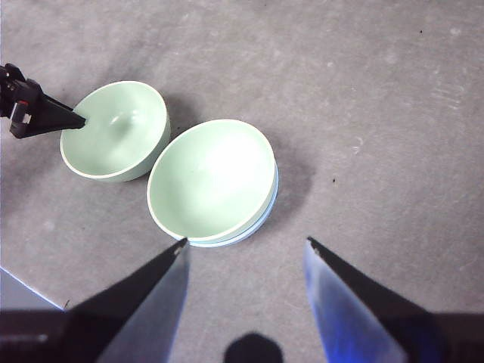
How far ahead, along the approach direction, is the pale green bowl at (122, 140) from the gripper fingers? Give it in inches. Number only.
13.3

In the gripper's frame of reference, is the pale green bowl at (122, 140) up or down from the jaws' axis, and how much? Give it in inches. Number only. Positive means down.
1.8

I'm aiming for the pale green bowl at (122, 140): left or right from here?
left

